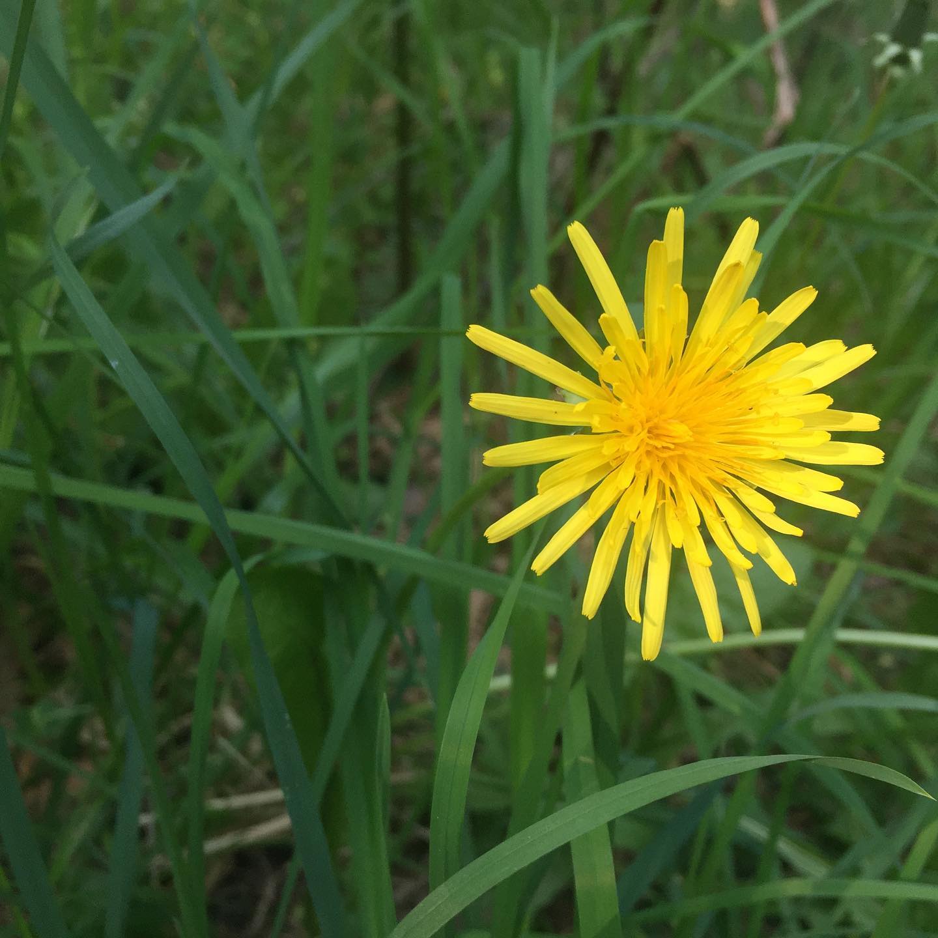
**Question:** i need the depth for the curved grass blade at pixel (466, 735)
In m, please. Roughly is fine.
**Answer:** 0.09m

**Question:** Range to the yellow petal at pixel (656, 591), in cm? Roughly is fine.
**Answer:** 10cm

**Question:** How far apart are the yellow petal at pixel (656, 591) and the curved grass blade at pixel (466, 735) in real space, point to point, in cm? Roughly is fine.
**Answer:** 2cm

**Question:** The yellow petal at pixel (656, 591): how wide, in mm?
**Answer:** 2mm

